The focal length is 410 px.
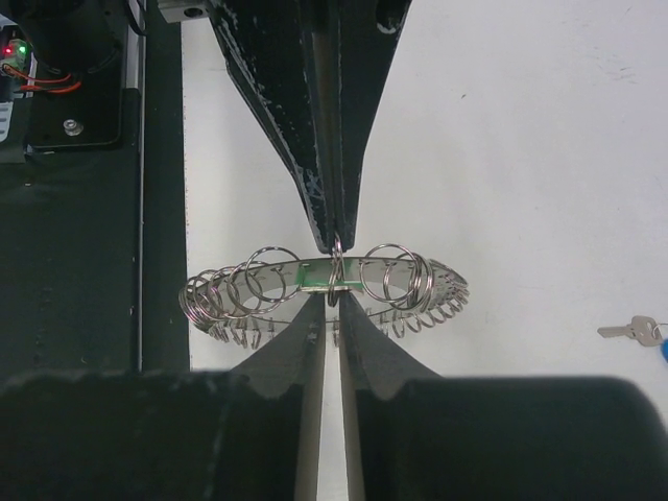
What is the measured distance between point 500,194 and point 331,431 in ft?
0.816

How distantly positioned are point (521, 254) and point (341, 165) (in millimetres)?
277

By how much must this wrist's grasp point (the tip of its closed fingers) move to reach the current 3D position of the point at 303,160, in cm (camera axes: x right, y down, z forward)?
(-0.8, -4.5, -3.4)

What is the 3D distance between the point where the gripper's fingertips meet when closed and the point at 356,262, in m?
0.019

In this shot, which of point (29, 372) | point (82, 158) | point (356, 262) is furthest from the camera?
point (82, 158)

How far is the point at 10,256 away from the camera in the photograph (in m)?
0.292

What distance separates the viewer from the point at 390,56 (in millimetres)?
100

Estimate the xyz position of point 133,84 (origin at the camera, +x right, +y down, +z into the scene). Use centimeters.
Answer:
(-18.2, -15.5, 36.3)

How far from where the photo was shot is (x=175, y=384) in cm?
3.3

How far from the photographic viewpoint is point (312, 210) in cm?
13.1

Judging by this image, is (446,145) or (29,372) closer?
(29,372)

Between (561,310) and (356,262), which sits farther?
(561,310)

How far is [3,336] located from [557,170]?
0.470 meters

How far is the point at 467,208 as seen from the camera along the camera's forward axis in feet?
1.172

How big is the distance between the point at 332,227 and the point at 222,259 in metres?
0.199

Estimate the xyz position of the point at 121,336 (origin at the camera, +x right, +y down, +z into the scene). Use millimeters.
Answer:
(-150, 57, 283)

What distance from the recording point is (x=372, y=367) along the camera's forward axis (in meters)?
0.082

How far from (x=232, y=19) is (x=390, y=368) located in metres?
0.080

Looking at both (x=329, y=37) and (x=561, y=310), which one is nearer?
(x=329, y=37)

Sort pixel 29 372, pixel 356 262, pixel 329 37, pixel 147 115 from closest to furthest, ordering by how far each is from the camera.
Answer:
pixel 329 37 → pixel 356 262 → pixel 29 372 → pixel 147 115

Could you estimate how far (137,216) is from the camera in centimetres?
32.0

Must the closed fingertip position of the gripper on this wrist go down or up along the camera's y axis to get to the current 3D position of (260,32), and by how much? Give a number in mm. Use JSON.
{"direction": "up", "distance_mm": 67}

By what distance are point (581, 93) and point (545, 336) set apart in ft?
0.911

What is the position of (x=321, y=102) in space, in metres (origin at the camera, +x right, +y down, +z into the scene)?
(-0.003, -0.040, 0.106)

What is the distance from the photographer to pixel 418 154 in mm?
373

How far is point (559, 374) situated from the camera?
31.0 cm

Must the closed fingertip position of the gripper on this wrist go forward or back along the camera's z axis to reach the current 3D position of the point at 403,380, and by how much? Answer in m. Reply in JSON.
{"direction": "back", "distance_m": 0.075}
